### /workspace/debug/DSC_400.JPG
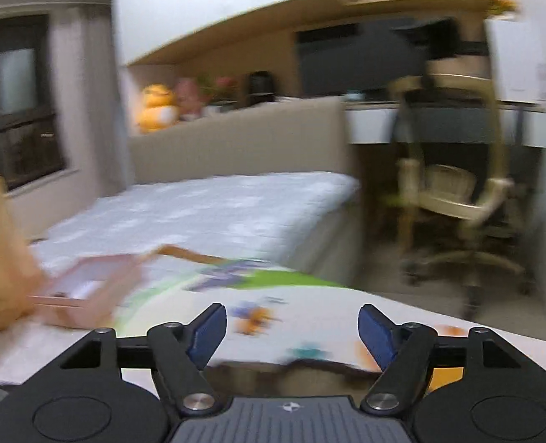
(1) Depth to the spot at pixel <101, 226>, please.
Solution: about 1.19 metres
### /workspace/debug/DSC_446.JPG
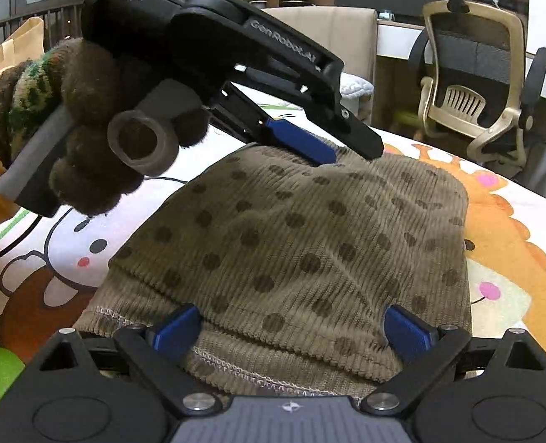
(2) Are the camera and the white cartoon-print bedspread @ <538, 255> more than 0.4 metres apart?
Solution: no
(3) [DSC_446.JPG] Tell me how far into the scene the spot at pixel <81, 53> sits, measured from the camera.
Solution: about 0.12 metres
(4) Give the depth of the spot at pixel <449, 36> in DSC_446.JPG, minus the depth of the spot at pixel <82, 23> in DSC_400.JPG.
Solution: -1.13 metres
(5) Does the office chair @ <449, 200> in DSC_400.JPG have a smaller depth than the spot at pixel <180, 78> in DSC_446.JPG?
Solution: no
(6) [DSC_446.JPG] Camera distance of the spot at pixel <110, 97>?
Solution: about 0.13 metres
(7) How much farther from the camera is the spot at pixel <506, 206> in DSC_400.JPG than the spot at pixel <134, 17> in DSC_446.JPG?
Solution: 0.74 metres
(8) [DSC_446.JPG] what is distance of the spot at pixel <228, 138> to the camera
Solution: about 0.43 metres
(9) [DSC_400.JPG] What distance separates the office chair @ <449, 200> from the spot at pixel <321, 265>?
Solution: about 0.53 metres
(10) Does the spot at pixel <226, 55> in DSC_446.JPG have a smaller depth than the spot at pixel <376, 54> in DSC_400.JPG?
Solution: yes
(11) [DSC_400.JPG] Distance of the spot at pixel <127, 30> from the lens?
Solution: about 1.74 metres
